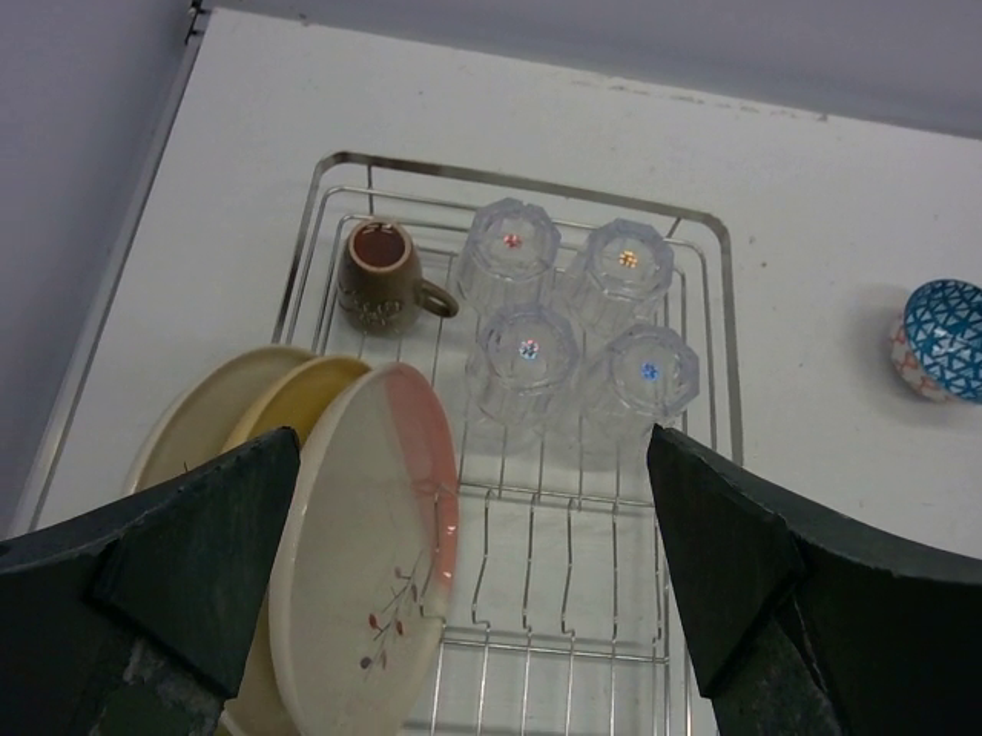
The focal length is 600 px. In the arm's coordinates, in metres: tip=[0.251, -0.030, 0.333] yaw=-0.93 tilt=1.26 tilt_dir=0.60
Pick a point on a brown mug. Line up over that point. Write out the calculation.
Brown mug: pixel (384, 290)
Where the gripper would land: (430, 571)
Offset right in the image ≈ -0.040 m
Offset up in the image ≈ 0.179 m
Image right, in the arm's axes = (cos(yaw), sin(yaw)) = (cos(-0.93), sin(-0.93)) = (0.598, -0.802)
Image up, in the arm's axes = (-sin(yaw), cos(yaw)) = (0.802, 0.598)
Move = offset right × image right + offset up × image up = -0.040 × (0.598, -0.802) + 0.179 × (0.802, 0.598) = (0.120, 0.139) m
New position = tip + move = (0.251, -0.030) + (0.120, 0.139) = (0.371, 0.109) m
Distance to move = √(0.120² + 0.139²) = 0.184 m
Lined up to begin with (within 0.02 m)? 0.184 ≥ 0.02, so no
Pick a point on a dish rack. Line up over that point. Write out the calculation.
Dish rack: pixel (563, 643)
Where the gripper would land: (430, 571)
Offset right in the image ≈ 0.101 m
Offset up in the image ≈ -0.044 m
Image right, in the arm's axes = (cos(yaw), sin(yaw)) = (cos(-0.93), sin(-0.93)) = (0.598, -0.802)
Image up, in the arm's axes = (-sin(yaw), cos(yaw)) = (0.802, 0.598)
Move = offset right × image right + offset up × image up = 0.101 × (0.598, -0.802) + (-0.044) × (0.802, 0.598) = (0.025, -0.107) m
New position = tip + move = (0.251, -0.030) + (0.025, -0.107) = (0.276, -0.137) m
Distance to move = √(0.025² + (-0.107)²) = 0.110 m
Lined up to begin with (within 0.02 m)? 0.110 ≥ 0.02, so no
